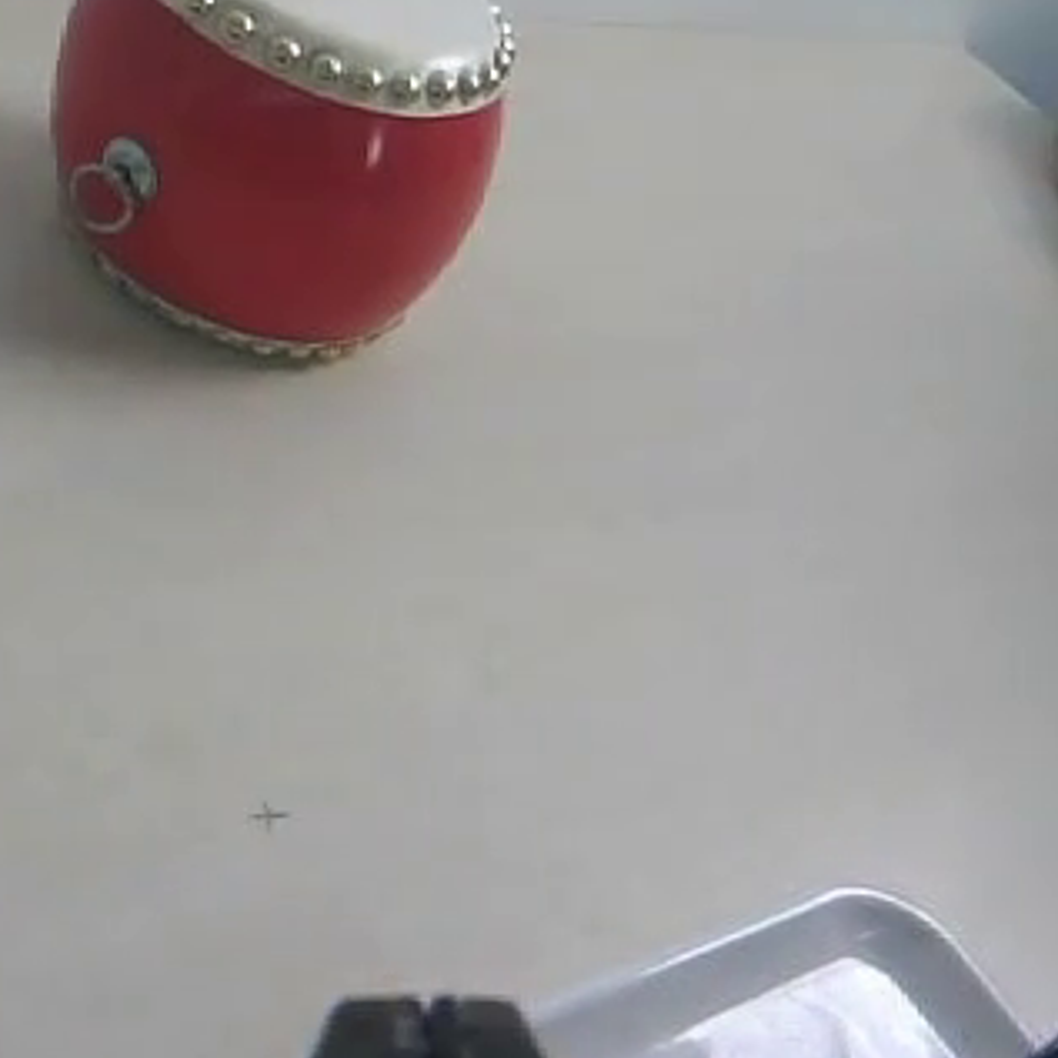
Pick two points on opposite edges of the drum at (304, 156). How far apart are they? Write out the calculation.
Real span ≈ 12.9 cm
Edges: (58, 156), (495, 156)
Span in pixels = 495 - 58 = 437 px
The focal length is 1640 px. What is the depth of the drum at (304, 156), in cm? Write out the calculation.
Depth = focal length * real span / span in pixels = 1640 * 12.9 / 437 = 48.4 cm
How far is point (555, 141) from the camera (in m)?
0.70
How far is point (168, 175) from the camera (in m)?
0.46
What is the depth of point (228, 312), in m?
0.49
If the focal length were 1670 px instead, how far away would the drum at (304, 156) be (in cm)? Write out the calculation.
Depth = focal length * real span / span in pixels = 1670 * 12.9 / 437 = 49.3 cm
